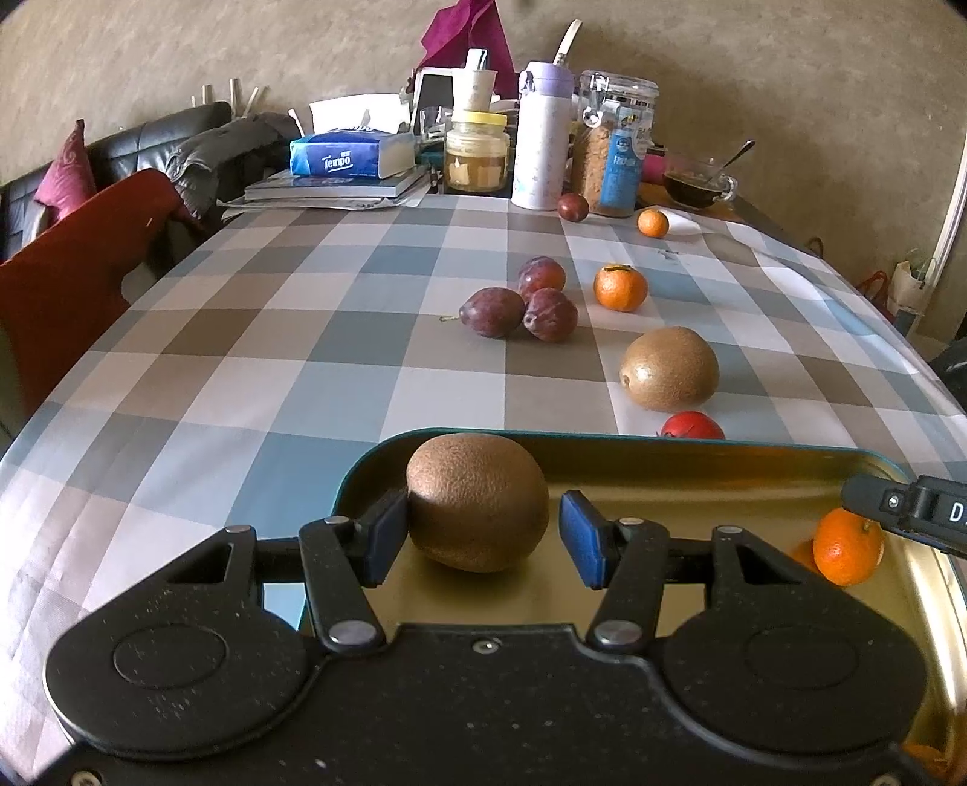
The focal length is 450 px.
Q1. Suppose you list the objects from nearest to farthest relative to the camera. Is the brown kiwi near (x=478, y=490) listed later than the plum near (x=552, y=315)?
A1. no

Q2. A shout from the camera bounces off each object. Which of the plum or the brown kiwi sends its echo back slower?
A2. the plum

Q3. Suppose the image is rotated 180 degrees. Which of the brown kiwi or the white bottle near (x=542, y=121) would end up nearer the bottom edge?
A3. the white bottle

